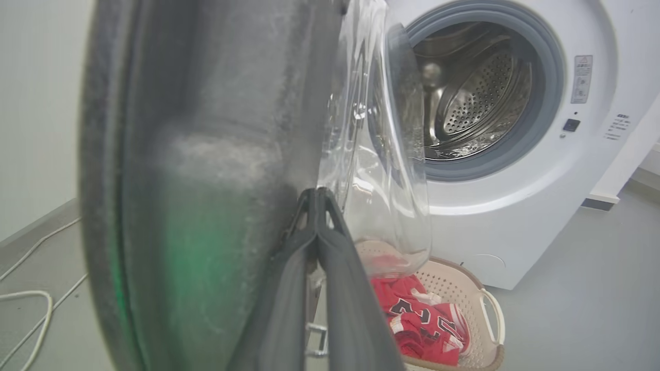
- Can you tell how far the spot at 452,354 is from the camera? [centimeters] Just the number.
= 45.3
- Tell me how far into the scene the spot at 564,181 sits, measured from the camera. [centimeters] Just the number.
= 48.5
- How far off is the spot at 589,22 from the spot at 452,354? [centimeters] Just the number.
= 60.2
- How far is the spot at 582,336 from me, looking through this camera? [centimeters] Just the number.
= 59.9
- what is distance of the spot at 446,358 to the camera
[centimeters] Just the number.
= 44.8
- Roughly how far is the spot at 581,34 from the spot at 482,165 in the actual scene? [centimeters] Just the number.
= 26.5
